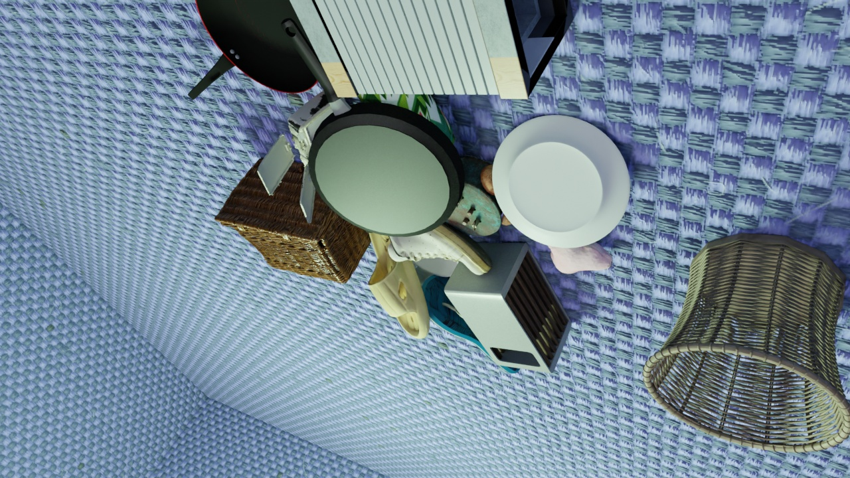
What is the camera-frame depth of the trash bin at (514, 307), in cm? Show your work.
Edges: (481, 245), (558, 358)
Physical span across the view ≈ 24.3 cm
Apparent span = √((558 − 481)² + (358 − 245)²) = 137 px
Focal length ≈ 610 px
Distance = focal length × physical span ÷ apparent span = 610 × 24.3 ÷ 137 = 108.2 cm
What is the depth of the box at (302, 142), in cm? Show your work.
Edges: (342, 99), (304, 217)
Physical span across the view ≈ 19.2 cm
Apparent span = √((342 − 304)² + (217 − 99)²) = 124 px
Distance = focal length × physical span ÷ apparent span = 610 × 19.2 ÷ 124 = 94.5 cm
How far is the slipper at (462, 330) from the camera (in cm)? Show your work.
Edges: (433, 275), (508, 372)
Physical span across the view ≈ 24.0 cm
Apparent span = √((508 − 433)² + (372 − 275)²) = 123 px
Distance = focal length × physical span ÷ apparent span = 610 × 24.0 ÷ 123 = 119.0 cm
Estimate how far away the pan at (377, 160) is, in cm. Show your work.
Edges: (308, 171), (464, 171)
Physical span across the view ≈ 21.1 cm
Apparent span = 464 − 308 = 156 px
Distance = focal length × physical span ÷ apparent span = 610 × 21.1 ÷ 156 = 82.5 cm
